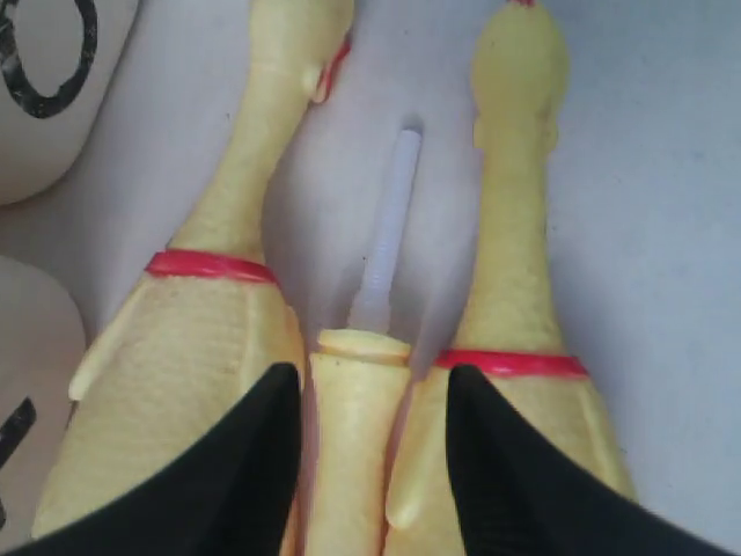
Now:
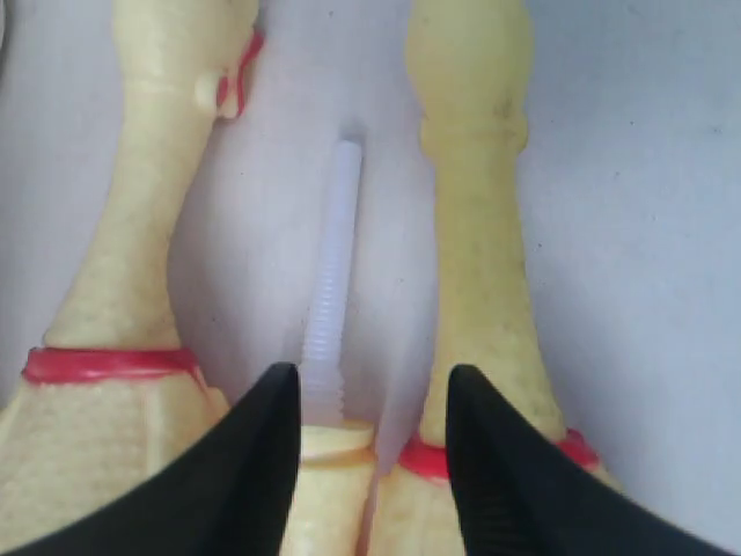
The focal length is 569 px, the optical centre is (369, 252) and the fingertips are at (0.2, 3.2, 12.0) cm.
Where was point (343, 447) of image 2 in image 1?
[389, 351]
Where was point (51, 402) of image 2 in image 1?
[177, 288]
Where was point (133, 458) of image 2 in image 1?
[236, 336]
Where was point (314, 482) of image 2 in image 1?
[364, 372]
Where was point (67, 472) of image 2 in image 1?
[188, 337]
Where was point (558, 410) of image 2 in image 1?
[561, 334]
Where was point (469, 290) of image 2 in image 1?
[503, 241]
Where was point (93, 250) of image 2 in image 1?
[215, 182]
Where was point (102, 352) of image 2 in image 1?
[218, 257]
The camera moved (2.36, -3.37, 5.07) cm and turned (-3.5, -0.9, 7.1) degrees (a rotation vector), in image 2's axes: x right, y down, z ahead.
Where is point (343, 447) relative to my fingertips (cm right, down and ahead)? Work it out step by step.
In image 1: (389, 351)
Lens distortion: small
Without the rotation = (389, 351) rotated by (3.5, 0.9, -7.1) degrees = (408, 312)
Disparity in y = 312 - 447 = -135 px
Pixels from centre = 312 - 252 = 60 px
Depth = (focal length * move down - pixels from centre * move ahead) / disparity = (569 * (-3.37) - 60 * 5.07) / (-135) = (-1917.53 - 304.2) / (-135) = -2221.73 / (-135) = 16.5 cm
Right of the camera = (x - centre x) * depth / focal length = (343 - 369) * 16.5 / 569 = -0.8 cm
Down from the camera = (y - centre y) * depth / focal length = (447 - 252) * 16.5 / 569 = 5.7 cm
From the fingertips = (right, down, depth) - fingertips = (-0.8, 5.7, 16.5) - (0.2, 3.2, 12.0) = (-1.0, 2.5, 4.5) cm
Is that point where the fingertips would close? no
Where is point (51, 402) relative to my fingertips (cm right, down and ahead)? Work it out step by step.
In image 1: (177, 288)
Lens distortion: small
Without the rotation = (177, 288) rotated by (3.5, 0.9, -7.1) degrees = (191, 276)
Disparity in x = 191 - 51 = 140 px
Pixels from centre = 191 - 369 = -178 px
Depth = (focal length * move right - pixels from centre * move ahead) / disparity = (569 * 2.36 - (-178) * 5.07) / 140 = (1342.84 - (-902.46)) / 140 = 2245.3 / 140 = 16.0 cm
Right of the camera = (x - centre x) * depth / focal length = (51 - 369) * 16.0 / 569 = -8.9 cm
Down from the camera = (y - centre y) * depth / focal length = (402 - 252) * 16.0 / 569 = 4.2 cm
From the fingertips = (right, down, depth) - fingertips = (-8.9, 4.2, 16.0) - (0.2, 3.2, 12.0) = (-9.1, 1.0, 4.0) cm
Is that point where the fingertips would close? no
